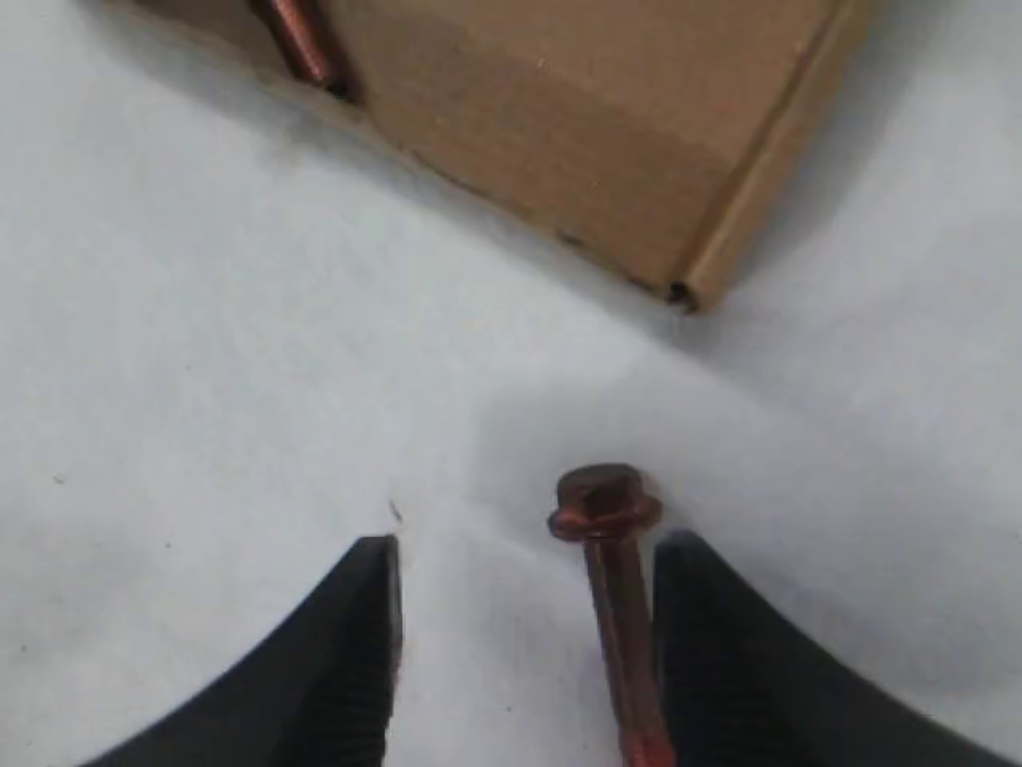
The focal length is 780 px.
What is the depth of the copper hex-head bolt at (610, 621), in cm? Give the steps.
Physical span ≈ 4.8 cm
Edges: (602, 464), (615, 717)
Span in pixels = √((615 − 602)² + (717 − 464)²) = 253 px
Depth = focal length × physical span / span in pixels = 780 × 4.8 / 253 = 14.8 cm
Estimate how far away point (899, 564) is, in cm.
14.2
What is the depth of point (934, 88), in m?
0.138
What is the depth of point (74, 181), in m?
0.167
